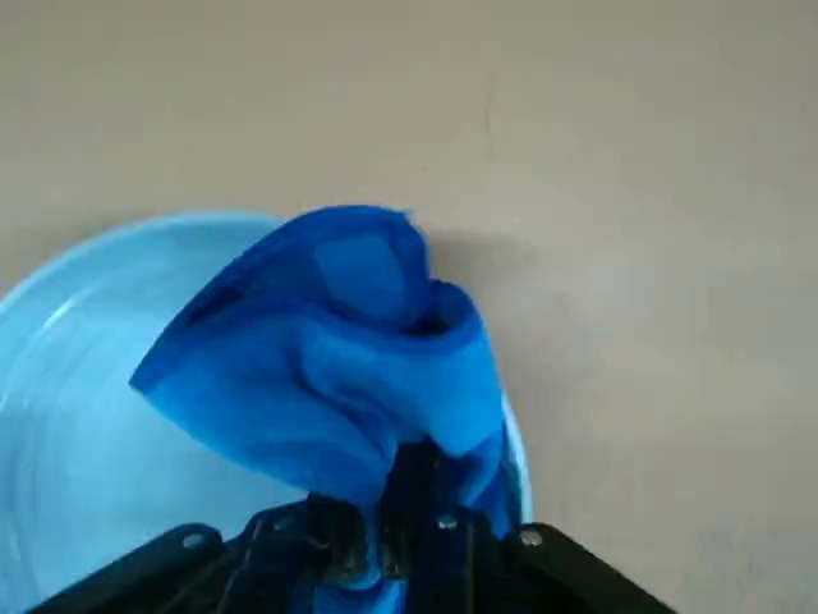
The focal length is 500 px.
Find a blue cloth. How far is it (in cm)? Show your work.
Location: (322, 354)
Endpoints: (207, 285), (502, 423)
Size in the image = √((502 - 207)² + (423 - 285)²) = 326 px
Real size ≈ 9.7 cm
Distance = focal length × real size / size in the image = 500 × 9.7 / 326 = 14.9 cm
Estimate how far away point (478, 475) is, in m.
0.148
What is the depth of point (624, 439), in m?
0.183
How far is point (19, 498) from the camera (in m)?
0.172
